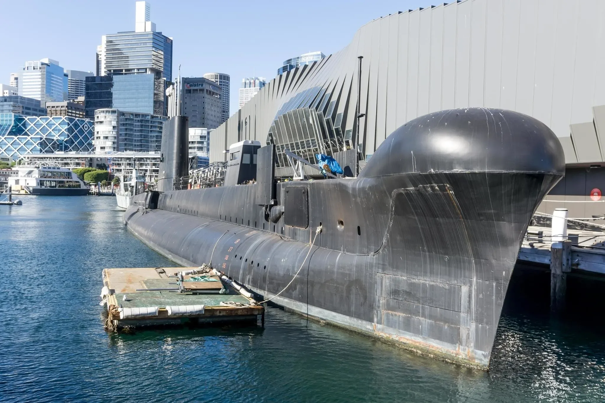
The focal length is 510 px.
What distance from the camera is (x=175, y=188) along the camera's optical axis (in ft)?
114

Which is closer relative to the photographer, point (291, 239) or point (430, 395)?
point (430, 395)

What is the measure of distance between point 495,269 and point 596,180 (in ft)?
54.9

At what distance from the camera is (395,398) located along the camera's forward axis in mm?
9312

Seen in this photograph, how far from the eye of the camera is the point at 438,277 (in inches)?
415

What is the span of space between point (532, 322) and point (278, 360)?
7810mm

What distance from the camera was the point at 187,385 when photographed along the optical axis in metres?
9.94

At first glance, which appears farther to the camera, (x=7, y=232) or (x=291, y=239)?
(x=7, y=232)

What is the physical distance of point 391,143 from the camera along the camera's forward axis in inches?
422

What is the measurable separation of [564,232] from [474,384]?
7.83 m

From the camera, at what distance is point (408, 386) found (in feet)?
31.5

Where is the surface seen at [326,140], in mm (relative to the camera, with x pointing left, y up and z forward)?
(-2007, 4987, 41938)

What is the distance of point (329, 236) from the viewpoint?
1375cm

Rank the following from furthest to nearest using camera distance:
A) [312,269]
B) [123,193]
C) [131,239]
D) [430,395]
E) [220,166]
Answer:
[123,193] → [131,239] → [220,166] → [312,269] → [430,395]

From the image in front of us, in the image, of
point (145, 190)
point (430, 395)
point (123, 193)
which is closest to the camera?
point (430, 395)

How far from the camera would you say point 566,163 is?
2295cm

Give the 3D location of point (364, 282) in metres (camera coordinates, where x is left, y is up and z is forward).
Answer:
(-1.46, -1.89, 11.92)

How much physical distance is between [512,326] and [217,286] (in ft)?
27.9

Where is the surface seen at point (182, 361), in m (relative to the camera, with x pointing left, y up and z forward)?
(2.62, -3.48, 11.10)

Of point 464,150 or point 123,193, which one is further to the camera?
point 123,193

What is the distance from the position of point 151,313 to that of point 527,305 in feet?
38.4

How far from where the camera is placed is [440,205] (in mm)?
10117

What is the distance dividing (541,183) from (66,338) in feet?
37.4
